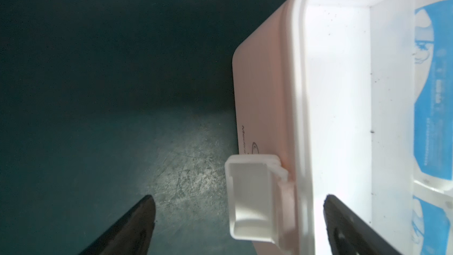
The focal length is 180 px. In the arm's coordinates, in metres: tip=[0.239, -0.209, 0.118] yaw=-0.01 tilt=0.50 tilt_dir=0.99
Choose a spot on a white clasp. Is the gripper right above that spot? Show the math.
White clasp: pixel (251, 201)
Spot straight below the gripper: (234, 200)
Gap right in the picture: about 0.009 m
Gap up in the picture: about -0.001 m
Picture right, in the arm's axes = (cos(yaw), sin(yaw)) = (cos(-0.01), sin(-0.01)) = (1.000, -0.010)
Picture up, in the arm's axes = (-sin(yaw), cos(yaw)) = (0.010, 1.000)
Move = gap right * picture right + gap up * picture up = 0.009 * (1.000, -0.010) + (-0.001) * (0.010, 1.000) = (0.009, -0.001) m
Goal = tip + move = (0.239, -0.209) + (0.009, -0.001) = (0.248, -0.210) m
Distance to move = sqrt(0.009^2 + (-0.001)^2) = 0.009 m
Lined up (within 0.02 m)? 0.009 < 0.02, so yes
